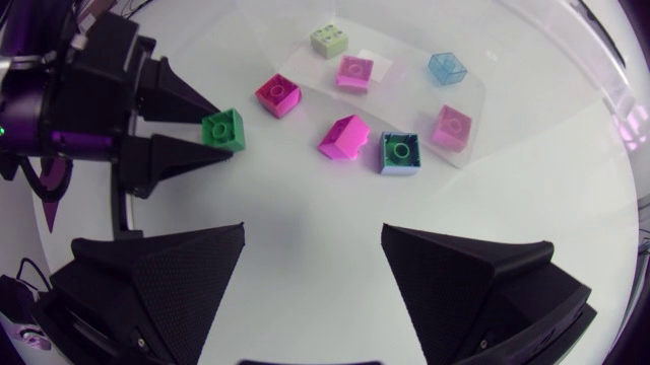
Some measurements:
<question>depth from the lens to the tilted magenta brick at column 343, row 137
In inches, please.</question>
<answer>The distance from the camera to the tilted magenta brick at column 343, row 137 is 6.7 in.</answer>
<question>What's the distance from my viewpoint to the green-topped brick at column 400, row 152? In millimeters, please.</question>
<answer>The depth of the green-topped brick at column 400, row 152 is 185 mm.</answer>
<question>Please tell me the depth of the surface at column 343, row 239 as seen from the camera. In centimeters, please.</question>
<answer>The surface at column 343, row 239 has a depth from the camera of 18.1 cm.</answer>
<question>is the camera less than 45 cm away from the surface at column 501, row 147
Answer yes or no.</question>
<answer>Yes.</answer>
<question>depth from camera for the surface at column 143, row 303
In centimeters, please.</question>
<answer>In this image, the depth of the surface at column 143, row 303 is roughly 4.0 cm.</answer>
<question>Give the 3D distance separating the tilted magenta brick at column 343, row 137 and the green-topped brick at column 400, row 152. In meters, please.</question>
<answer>The 3D distance between the tilted magenta brick at column 343, row 137 and the green-topped brick at column 400, row 152 comes to 0.053 m.</answer>
